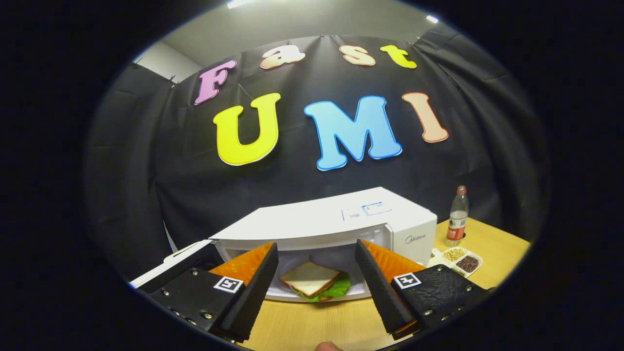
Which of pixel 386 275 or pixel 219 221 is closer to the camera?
pixel 386 275

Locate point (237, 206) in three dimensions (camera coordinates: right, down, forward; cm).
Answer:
(-29.8, 12.4, 55.0)

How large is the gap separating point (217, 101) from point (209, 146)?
26.3cm

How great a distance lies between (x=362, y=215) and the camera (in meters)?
0.26

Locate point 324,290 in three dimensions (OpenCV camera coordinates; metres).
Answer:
(0.022, 0.268, 0.252)

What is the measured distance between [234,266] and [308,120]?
0.56 m

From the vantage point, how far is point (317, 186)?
1.769 ft

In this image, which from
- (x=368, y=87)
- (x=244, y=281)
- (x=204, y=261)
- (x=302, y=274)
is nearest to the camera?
(x=244, y=281)

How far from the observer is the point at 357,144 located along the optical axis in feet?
1.75

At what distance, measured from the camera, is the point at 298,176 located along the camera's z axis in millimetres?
542

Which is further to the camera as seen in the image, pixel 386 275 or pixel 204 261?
pixel 204 261

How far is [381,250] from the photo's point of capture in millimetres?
116

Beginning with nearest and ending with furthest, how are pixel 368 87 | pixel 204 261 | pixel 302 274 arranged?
pixel 204 261 → pixel 302 274 → pixel 368 87

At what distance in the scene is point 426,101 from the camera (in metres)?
0.51

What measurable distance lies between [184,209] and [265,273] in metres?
0.76

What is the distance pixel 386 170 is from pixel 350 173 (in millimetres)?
138

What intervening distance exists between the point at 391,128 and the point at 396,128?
0.02 m

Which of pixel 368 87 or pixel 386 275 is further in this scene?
pixel 368 87

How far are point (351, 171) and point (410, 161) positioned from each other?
0.813 feet

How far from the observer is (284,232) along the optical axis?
0.24m

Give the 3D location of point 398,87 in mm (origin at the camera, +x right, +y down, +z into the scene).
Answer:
(386, -480, 527)

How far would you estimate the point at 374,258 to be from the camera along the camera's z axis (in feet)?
0.34

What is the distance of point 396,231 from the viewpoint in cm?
18.0
